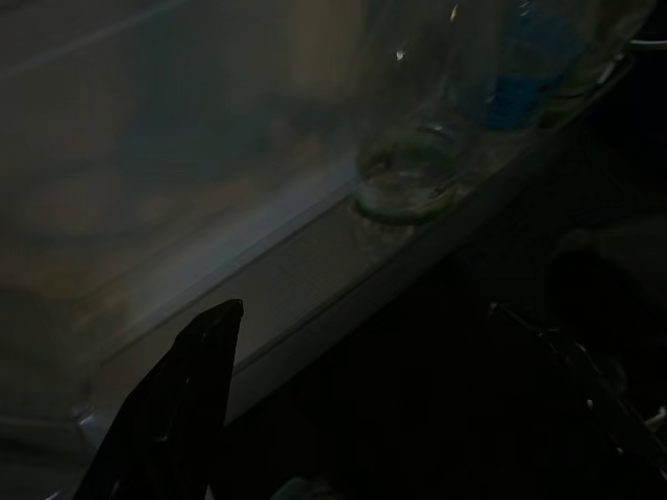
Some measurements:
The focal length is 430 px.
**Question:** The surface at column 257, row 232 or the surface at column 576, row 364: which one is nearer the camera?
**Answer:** surface at column 576, row 364

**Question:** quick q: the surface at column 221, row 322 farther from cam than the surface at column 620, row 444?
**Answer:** Yes

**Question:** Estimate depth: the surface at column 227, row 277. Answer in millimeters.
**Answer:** 291

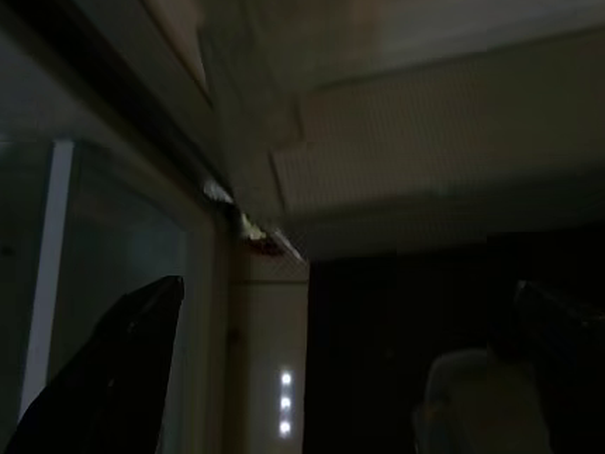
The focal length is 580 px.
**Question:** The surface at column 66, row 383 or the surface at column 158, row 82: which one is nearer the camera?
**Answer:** surface at column 66, row 383

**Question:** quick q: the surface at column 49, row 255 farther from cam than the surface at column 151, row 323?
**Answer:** Yes

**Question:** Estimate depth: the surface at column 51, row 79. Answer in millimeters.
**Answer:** 305

